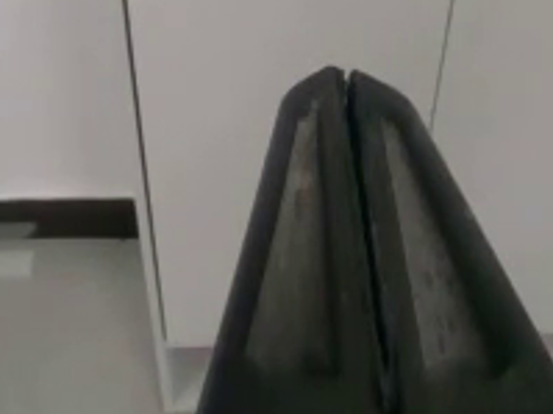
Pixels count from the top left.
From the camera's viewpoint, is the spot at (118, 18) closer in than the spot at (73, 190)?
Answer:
yes
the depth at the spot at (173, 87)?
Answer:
about 0.79 m
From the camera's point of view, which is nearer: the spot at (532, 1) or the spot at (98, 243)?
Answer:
the spot at (532, 1)
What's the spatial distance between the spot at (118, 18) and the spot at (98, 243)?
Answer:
about 0.72 m
